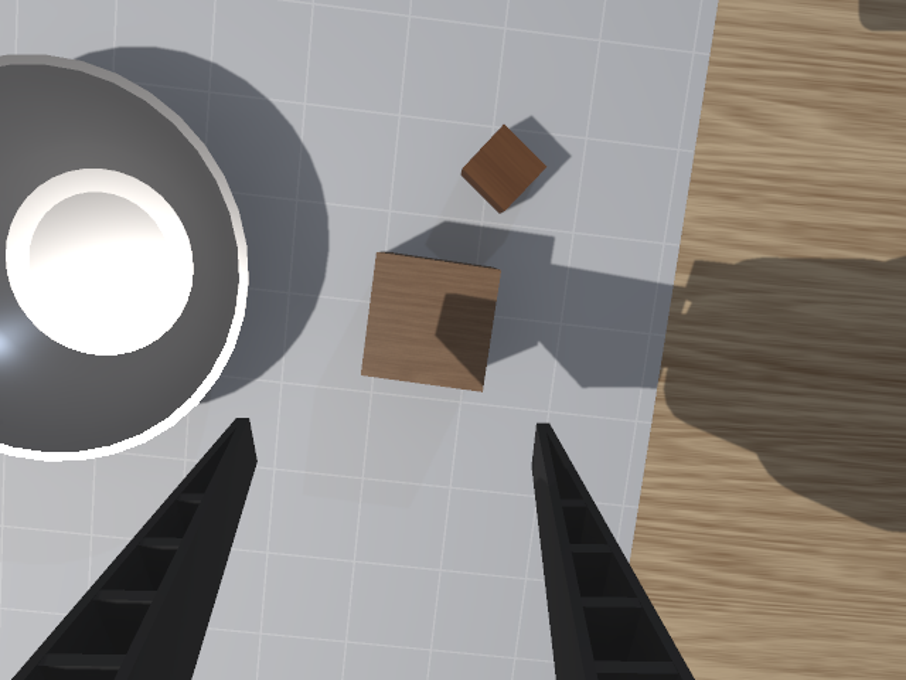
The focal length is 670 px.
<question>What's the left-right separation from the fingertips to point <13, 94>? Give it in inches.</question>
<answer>Left by 5.2 in.</answer>
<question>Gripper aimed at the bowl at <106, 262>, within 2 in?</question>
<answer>No.</answer>
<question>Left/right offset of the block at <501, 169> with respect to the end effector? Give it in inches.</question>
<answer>Right by 1.2 in.</answer>
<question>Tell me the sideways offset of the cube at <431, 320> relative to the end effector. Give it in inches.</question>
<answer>Right by 0.2 in.</answer>
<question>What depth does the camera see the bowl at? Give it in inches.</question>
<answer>About 9.9 in.</answer>
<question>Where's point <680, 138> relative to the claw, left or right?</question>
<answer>Right.</answer>
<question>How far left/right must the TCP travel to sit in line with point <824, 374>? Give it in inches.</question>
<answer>Right by 6.3 in.</answer>
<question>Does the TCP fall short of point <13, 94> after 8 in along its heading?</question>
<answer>No.</answer>
